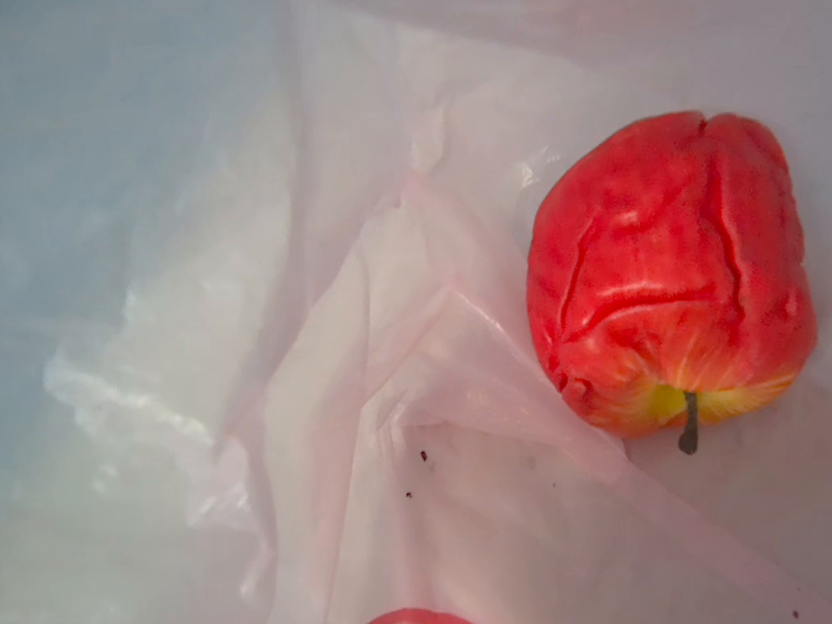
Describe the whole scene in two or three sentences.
A wrinkled, dented red apple with a yellow patch around its dark stem lies at the right on crumpled, pinkish translucent plastic. A few tiny dark specks are scattered on the plastic. The rounded edge of something red just shows at the bottom of the view.

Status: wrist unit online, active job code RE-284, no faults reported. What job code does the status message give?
RE-284

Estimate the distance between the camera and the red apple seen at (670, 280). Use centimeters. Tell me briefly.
Around 11.5 centimetres.

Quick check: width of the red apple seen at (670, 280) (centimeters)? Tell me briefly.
Something like 6.0 centimetres.

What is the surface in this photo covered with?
Thin, crinkled translucent plastic

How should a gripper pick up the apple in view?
Close gently around its sides, avoiding the stem and taking care not to snag the loose sheet beneath it.

